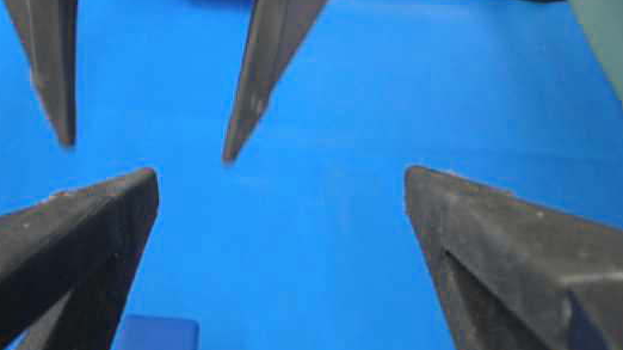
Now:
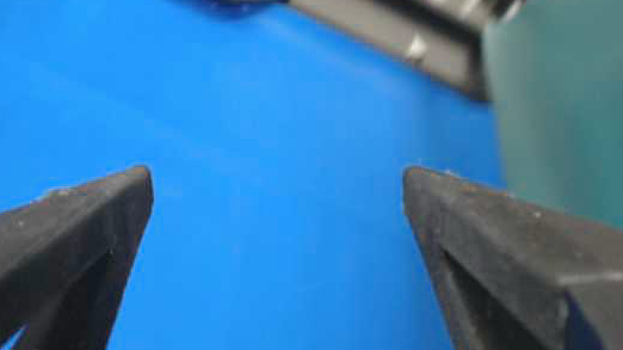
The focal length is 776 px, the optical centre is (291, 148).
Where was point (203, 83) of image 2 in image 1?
hidden
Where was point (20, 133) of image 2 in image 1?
[106, 175]
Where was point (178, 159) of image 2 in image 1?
[260, 152]
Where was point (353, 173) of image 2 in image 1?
[438, 112]
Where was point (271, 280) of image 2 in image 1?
[382, 238]
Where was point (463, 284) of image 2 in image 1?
on the gripper
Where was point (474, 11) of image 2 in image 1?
out of view
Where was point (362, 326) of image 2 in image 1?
hidden
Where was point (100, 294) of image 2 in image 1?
on the gripper
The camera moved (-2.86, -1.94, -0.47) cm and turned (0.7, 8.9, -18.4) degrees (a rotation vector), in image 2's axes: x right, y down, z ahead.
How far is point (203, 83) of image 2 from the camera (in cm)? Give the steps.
In image 1: hidden, so can't triangulate
Depth ≈ 64.6 cm
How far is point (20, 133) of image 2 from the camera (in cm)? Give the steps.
In image 1: (106, 175)
Lens distortion: small
Corrected for the turn = (106, 175) rotated by (-0.7, -8.9, 18.4) degrees = (-26, 103)
Shift in x = -26 - 20 = -46 px
Pixels from centre = -26 - 291 = -317 px
Depth = (focal length · move right - pixels from centre · move ahead) / shift = (776 · (-2.86) - (-317) · (-0.47)) / (-46) = (-2219.36 - 148.99) / (-46) = -2368.35 / (-46) = 51.5 cm
